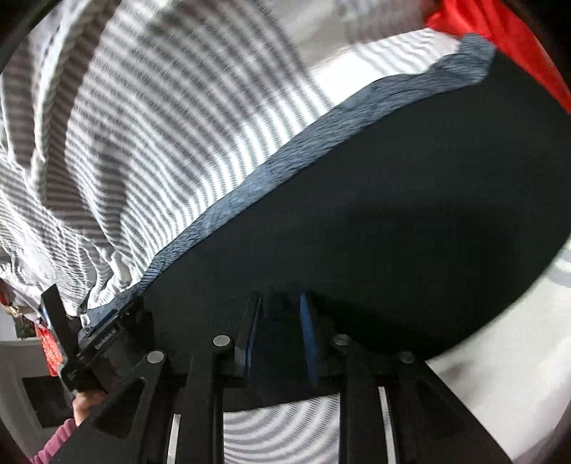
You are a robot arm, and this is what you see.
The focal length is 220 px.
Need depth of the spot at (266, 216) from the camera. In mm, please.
About 178 mm.

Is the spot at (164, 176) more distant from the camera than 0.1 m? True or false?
True.

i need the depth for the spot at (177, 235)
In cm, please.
About 24.7 cm.

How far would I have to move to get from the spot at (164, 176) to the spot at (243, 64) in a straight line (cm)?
About 15.1 cm.

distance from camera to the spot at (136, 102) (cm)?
About 14.8 cm.

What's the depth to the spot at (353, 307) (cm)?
About 13.5 cm.

